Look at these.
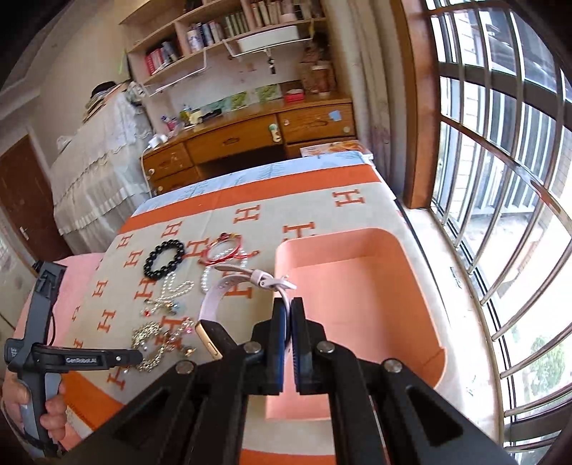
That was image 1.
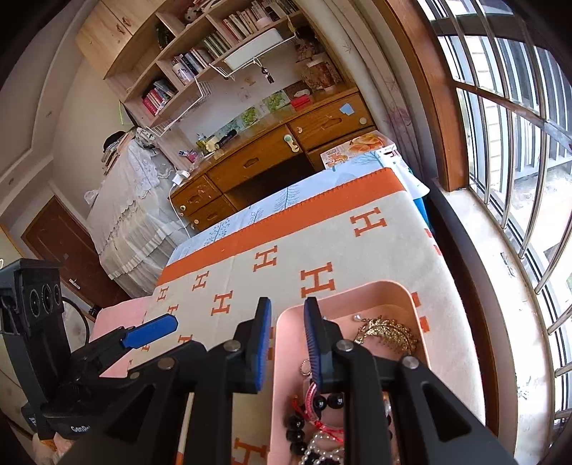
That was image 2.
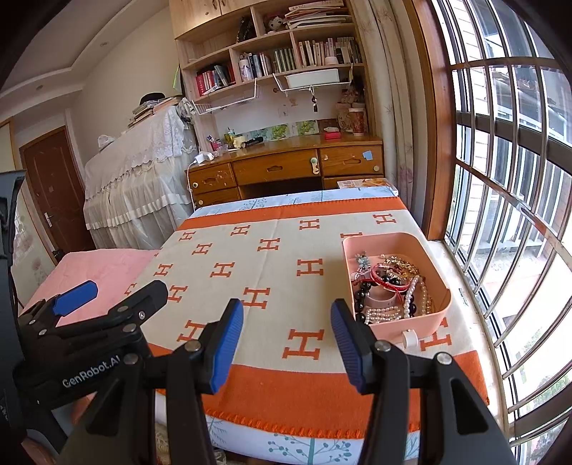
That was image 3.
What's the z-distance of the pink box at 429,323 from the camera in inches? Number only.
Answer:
7.9
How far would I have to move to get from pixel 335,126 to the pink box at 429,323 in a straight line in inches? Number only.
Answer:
60.1
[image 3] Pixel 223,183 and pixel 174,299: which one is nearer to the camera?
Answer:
pixel 174,299
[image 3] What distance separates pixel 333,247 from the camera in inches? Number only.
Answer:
16.2
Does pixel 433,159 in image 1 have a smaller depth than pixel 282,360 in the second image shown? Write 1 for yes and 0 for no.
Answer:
0
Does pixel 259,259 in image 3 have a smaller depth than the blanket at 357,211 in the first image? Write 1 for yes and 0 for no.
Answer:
0
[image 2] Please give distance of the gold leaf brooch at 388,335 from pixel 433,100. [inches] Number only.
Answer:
26.0
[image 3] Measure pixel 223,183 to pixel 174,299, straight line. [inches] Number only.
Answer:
39.6
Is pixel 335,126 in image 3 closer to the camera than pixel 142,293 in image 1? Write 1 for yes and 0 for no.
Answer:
0
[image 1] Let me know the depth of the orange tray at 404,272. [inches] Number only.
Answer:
7.2
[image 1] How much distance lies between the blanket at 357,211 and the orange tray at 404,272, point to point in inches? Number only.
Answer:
6.0
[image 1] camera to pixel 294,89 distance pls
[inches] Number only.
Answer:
45.3
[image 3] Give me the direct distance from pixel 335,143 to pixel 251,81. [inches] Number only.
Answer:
26.9
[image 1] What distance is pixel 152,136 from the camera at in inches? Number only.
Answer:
44.5
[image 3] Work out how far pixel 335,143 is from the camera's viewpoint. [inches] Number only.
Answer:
39.3
